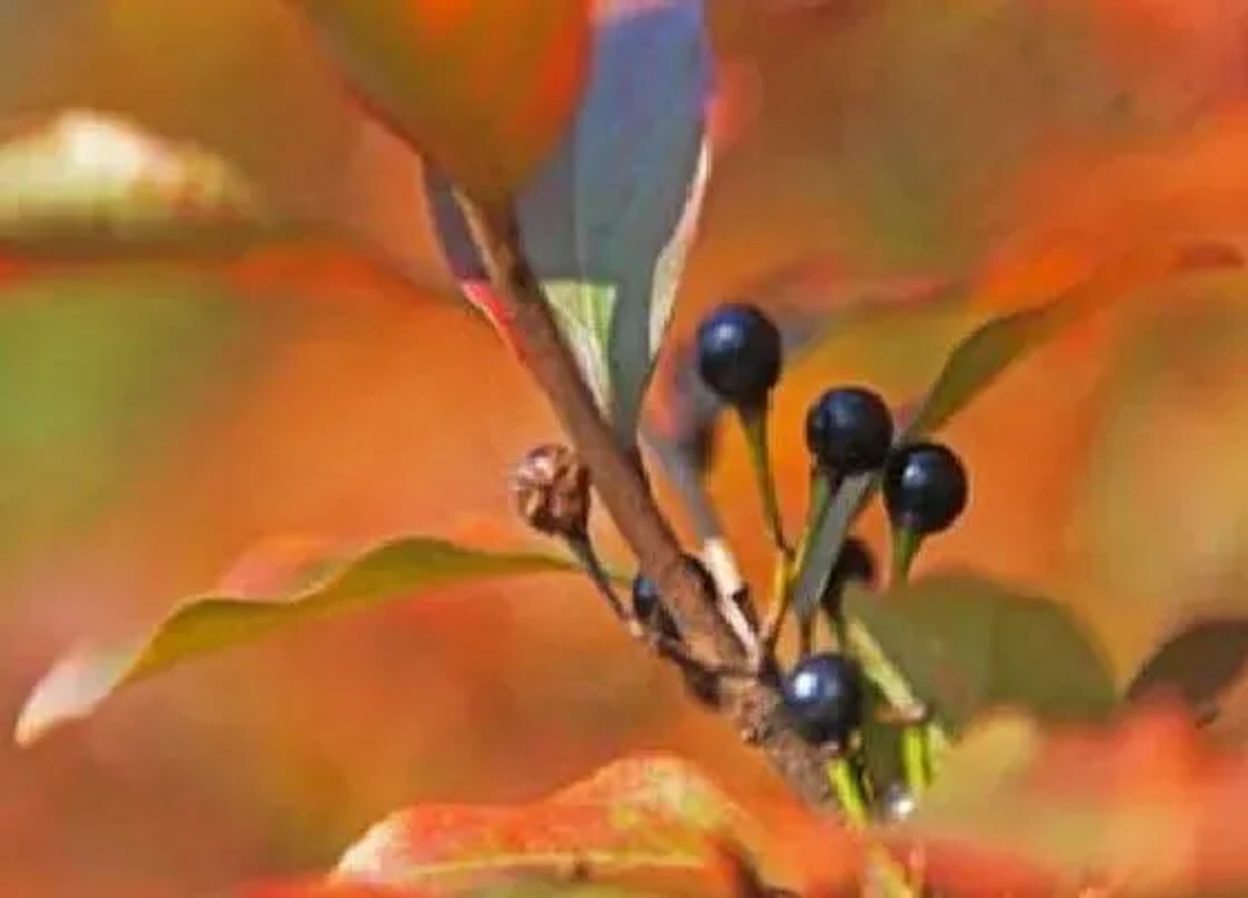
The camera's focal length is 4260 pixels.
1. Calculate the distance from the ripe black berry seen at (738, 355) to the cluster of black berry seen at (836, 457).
1.4cm
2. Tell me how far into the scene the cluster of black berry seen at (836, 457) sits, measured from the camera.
33.5cm
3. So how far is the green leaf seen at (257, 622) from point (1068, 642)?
7.4cm
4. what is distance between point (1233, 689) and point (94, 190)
10.3cm
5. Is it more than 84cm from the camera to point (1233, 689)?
nope
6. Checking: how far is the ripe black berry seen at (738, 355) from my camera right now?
34.3cm
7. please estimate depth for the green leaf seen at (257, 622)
32.0cm
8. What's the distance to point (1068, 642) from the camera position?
35.6cm
